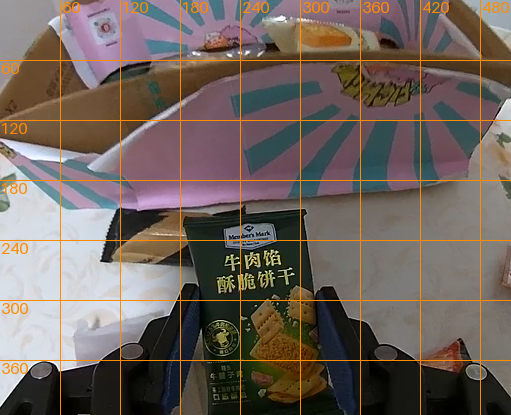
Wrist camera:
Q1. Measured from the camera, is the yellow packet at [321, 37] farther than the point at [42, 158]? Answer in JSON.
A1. {"answer": true}

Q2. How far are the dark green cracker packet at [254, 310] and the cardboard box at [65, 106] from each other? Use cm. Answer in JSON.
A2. {"answer_cm": 12.8}

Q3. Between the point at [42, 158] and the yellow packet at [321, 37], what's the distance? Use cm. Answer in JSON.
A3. {"answer_cm": 18.7}

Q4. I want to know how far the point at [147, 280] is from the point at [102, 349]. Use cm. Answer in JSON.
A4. {"answer_cm": 5.5}

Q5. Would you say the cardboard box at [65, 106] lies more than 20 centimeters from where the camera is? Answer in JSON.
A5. {"answer": false}

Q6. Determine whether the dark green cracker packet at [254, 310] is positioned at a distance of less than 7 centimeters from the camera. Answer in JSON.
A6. {"answer": false}

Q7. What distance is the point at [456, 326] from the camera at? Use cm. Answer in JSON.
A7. {"answer_cm": 14.5}

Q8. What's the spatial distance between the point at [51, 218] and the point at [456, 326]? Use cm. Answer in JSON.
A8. {"answer_cm": 30.0}

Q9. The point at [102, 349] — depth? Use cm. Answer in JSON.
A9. {"answer_cm": 16.2}

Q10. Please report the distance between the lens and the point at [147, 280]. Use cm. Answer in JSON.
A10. {"answer_cm": 18.4}

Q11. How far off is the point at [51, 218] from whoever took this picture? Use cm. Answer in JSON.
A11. {"answer_cm": 21.9}

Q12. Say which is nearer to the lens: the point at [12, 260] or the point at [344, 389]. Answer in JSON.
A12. {"answer": "point at [344, 389]"}

